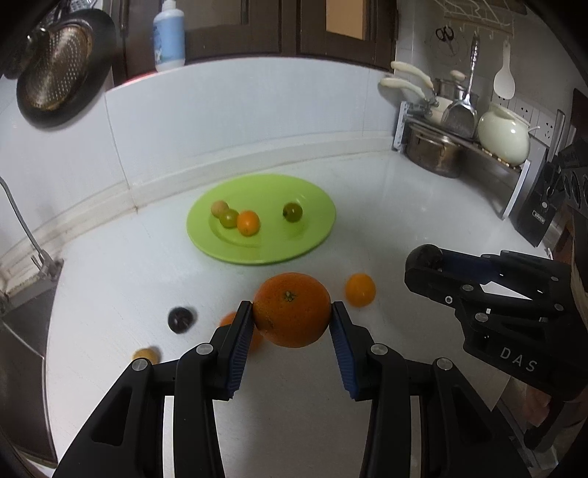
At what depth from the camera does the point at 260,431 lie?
5.43 inches

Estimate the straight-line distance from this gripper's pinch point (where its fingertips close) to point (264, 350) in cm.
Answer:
9.0

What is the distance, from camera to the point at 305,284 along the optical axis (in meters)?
0.108

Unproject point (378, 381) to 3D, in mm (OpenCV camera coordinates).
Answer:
(29, 44, 62)

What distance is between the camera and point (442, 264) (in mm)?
140

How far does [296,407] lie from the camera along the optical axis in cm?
15.4

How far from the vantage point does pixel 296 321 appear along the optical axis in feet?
0.318

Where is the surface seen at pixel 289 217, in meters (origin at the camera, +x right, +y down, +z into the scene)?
(-0.002, -0.044, 0.311)

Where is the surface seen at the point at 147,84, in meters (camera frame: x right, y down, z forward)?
(-0.245, -0.281, 0.246)

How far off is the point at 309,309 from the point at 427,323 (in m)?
0.187

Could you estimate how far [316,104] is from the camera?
1.415 ft

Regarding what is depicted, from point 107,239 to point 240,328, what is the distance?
0.378 meters

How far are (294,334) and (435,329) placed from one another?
0.639 ft

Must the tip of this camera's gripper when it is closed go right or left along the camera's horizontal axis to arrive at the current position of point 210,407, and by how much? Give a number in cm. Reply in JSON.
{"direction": "left", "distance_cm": 2.4}

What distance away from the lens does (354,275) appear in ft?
0.747

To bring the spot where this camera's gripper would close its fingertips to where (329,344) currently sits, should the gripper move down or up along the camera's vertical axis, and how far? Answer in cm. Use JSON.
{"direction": "down", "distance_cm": 5.5}

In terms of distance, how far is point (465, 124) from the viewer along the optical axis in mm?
376

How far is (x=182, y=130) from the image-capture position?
0.340 metres

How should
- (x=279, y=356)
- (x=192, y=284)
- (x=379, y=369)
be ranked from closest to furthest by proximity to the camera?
(x=379, y=369) → (x=279, y=356) → (x=192, y=284)

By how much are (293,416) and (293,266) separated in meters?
0.166

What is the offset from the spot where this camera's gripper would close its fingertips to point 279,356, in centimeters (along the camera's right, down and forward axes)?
(-1.1, 6.3, 5.9)

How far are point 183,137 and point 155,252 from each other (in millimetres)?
223

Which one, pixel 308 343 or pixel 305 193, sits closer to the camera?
pixel 308 343

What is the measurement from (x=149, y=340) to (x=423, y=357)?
28.3 cm

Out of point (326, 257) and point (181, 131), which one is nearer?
point (326, 257)

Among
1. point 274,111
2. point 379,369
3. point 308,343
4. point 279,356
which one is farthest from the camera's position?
point 274,111

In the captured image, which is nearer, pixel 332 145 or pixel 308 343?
pixel 308 343
